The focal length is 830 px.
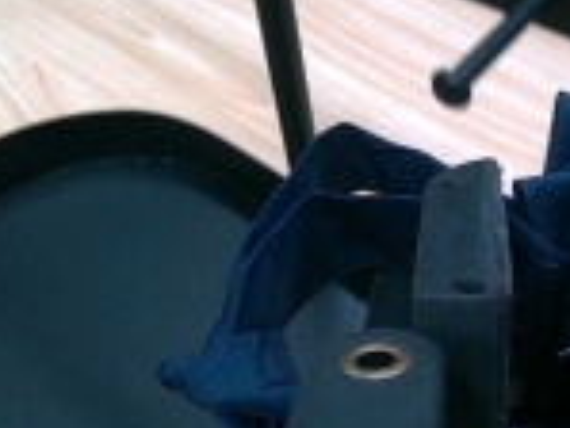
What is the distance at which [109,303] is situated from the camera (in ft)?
1.194

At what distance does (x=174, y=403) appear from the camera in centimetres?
32.5

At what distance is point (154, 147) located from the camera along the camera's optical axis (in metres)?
0.417

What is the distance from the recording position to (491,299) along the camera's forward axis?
7.4cm

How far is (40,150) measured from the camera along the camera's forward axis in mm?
416

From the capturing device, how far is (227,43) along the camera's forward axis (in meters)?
0.494

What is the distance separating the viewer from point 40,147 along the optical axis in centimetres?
41.5

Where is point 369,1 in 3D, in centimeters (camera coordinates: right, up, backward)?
(5.2, 12.8, -50.4)

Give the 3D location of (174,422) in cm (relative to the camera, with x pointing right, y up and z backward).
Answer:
(-3.7, -7.5, -31.9)

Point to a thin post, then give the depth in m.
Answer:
(285,47), 0.269 m

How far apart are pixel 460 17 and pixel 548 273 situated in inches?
15.80

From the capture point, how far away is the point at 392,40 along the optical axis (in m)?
0.474
